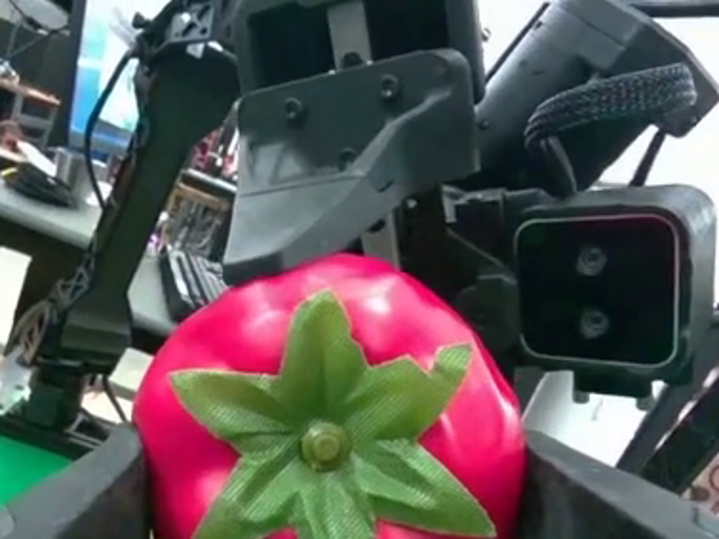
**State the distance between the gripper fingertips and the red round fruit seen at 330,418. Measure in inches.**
0.8

